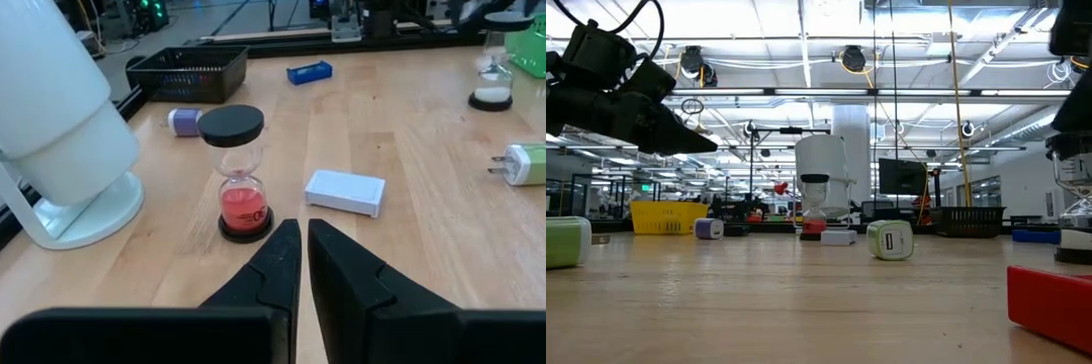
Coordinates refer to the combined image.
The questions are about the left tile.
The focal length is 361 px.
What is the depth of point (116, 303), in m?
0.248
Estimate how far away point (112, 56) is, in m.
3.446
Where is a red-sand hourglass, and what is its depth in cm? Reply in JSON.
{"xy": [241, 204], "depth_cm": 27.3}
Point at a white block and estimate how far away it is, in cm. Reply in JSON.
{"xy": [345, 191], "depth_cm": 29.4}
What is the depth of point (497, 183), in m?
0.305
